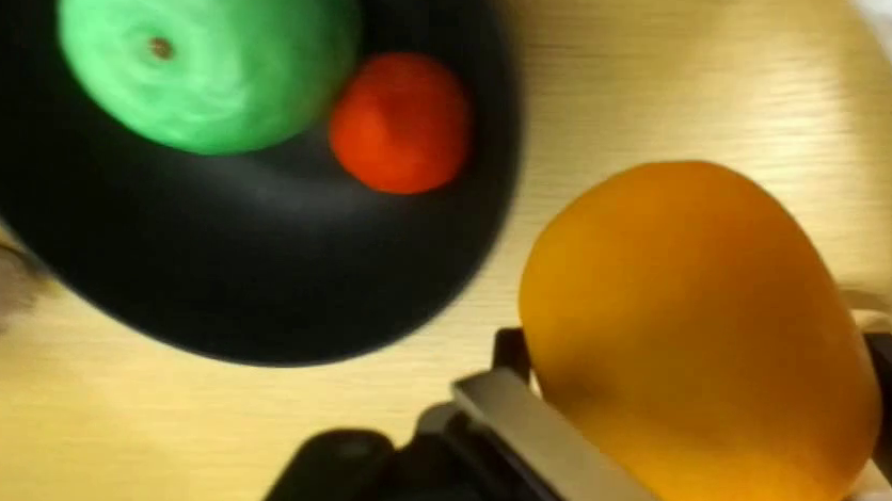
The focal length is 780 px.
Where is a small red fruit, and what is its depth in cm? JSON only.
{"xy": [400, 124], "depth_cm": 22.9}
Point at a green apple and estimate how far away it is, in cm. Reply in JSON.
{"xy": [206, 12], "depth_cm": 19.7}
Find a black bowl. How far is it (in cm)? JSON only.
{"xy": [239, 258], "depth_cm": 28.5}
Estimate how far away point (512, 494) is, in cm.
10.0
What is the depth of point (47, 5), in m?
0.240
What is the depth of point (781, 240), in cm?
13.8
